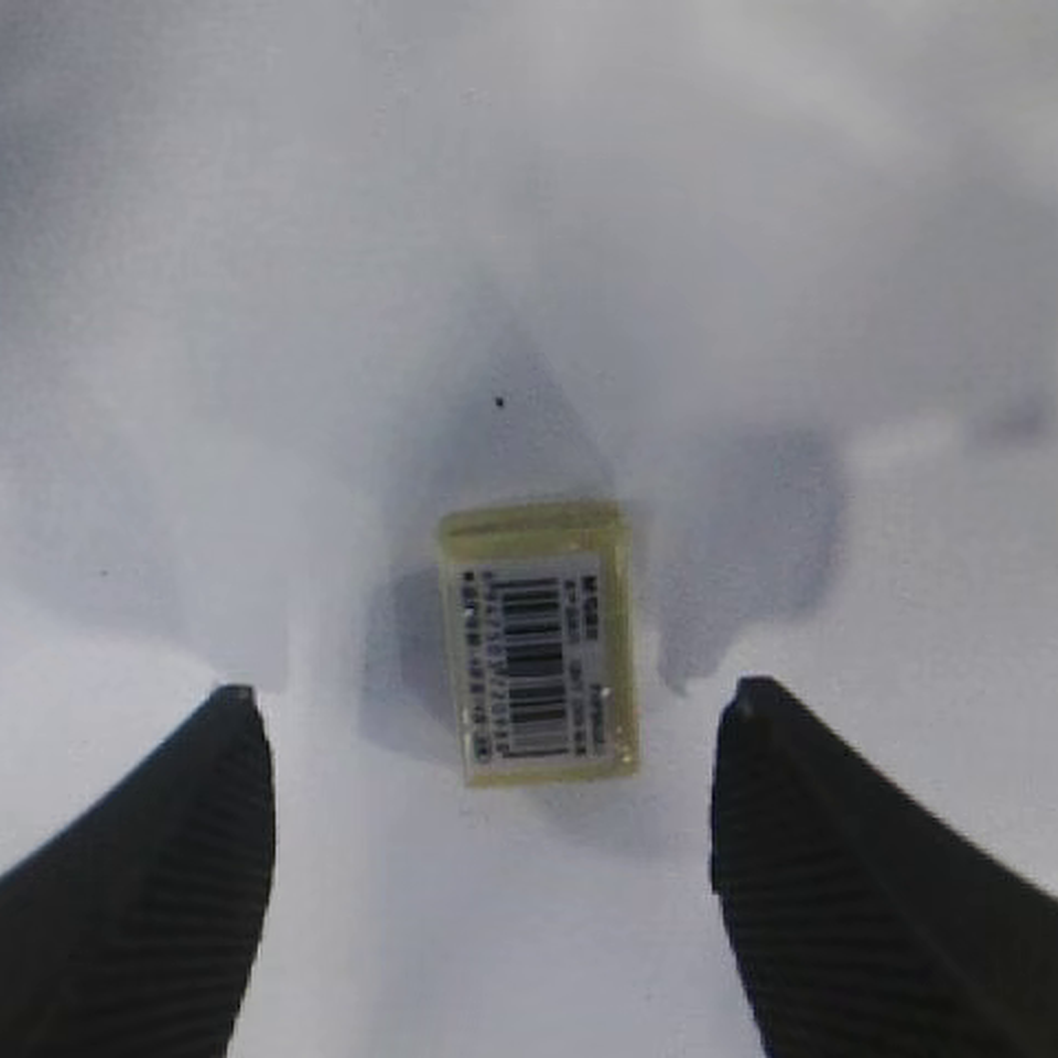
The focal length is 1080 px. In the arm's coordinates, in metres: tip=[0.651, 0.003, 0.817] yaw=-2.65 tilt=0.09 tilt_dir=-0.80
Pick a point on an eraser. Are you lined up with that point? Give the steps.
Eraser: pixel (536, 638)
Where the gripper would land: (486, 683)
Offset right in the image ≈ 0.006 m
Offset up in the image ≈ 0.006 m
Image right, in the arm's axes = (cos(yaw), sin(yaw)) = (cos(-2.65), sin(-2.65)) = (-0.882, -0.472)
Image up, in the arm's axes = (-sin(yaw), cos(yaw)) = (0.472, -0.882)
Move = offset right × image right + offset up × image up = 0.006 × (-0.882, -0.472) + 0.006 × (0.472, -0.882) = (-0.002, -0.008) m
Target = tip + move = (0.651, 0.003) + (-0.002, -0.008) = (0.649, -0.005) m
Length of the move = √((-0.002)² + (-0.008)²) = 0.008 m
Lined up (within 0.02 m)? 0.008 < 0.02, so yes
